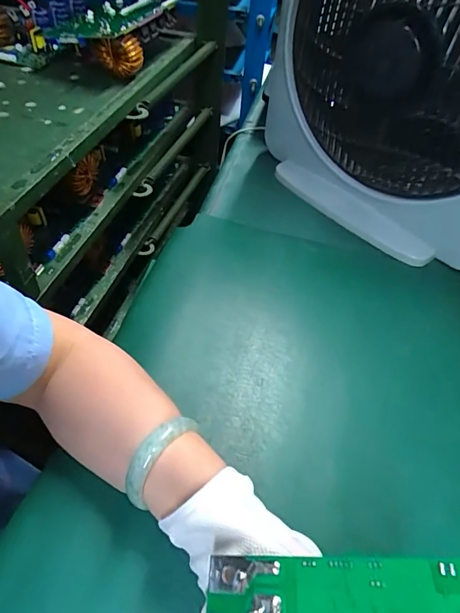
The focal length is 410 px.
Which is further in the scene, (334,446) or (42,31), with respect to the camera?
(42,31)

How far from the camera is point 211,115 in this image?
0.748 meters

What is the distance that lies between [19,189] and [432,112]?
427 mm

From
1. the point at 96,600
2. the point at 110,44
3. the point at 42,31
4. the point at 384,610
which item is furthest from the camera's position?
the point at 42,31

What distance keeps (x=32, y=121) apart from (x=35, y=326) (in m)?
0.297

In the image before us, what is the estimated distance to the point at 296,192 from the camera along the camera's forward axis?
60.0 centimetres

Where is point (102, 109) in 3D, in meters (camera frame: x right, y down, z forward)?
(-0.155, -0.241, 0.478)

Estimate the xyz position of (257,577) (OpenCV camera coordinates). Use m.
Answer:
(0.014, 0.142, 0.232)

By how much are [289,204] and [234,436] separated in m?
0.342

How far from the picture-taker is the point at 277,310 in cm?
47.9

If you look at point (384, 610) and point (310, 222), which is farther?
point (310, 222)

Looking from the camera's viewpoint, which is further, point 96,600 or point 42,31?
point 42,31

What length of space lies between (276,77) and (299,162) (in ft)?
0.403

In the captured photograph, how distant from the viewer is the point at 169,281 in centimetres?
48.4

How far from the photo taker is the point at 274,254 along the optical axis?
533 millimetres

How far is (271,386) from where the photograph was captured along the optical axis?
1.348 feet

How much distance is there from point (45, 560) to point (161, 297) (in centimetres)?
25.8

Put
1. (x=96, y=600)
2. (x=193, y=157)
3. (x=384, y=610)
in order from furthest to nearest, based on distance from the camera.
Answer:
(x=193, y=157) > (x=96, y=600) > (x=384, y=610)

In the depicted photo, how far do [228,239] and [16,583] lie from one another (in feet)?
1.297

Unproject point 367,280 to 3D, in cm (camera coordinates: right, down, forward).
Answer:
(16.5, -3.3, 50.4)

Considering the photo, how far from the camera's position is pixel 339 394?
416 millimetres

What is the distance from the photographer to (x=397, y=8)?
0.386 meters

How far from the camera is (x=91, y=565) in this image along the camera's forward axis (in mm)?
311
